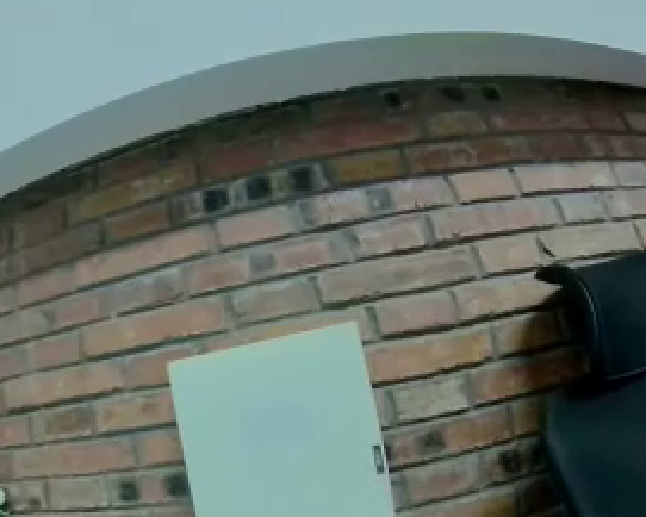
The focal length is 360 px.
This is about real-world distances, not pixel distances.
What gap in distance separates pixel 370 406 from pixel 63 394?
1.478ft

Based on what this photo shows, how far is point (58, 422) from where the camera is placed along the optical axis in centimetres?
40.5

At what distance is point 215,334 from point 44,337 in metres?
0.291

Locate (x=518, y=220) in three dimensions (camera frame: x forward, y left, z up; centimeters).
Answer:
(57.6, -30.4, 6.8)

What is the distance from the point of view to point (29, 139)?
0.401 meters

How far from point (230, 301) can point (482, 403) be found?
15.03 inches

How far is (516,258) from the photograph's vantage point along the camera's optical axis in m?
0.553

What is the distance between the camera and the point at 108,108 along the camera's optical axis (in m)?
0.427

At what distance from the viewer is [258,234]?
529mm

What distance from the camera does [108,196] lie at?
0.534m

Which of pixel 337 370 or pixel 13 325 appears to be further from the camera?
pixel 13 325

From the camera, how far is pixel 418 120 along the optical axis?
0.615m

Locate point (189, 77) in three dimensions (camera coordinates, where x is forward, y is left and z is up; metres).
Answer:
(0.441, 0.156, 0.240)

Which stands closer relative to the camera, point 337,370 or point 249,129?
point 337,370

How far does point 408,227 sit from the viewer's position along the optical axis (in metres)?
0.553

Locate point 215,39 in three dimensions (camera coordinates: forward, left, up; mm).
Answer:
(457, 124, 297)

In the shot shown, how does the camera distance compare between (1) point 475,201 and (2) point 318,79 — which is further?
(1) point 475,201

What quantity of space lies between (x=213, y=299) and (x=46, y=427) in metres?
0.340

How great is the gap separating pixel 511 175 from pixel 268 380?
50.3cm

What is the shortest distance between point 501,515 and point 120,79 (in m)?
0.794

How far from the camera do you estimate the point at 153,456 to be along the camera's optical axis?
1.339 ft
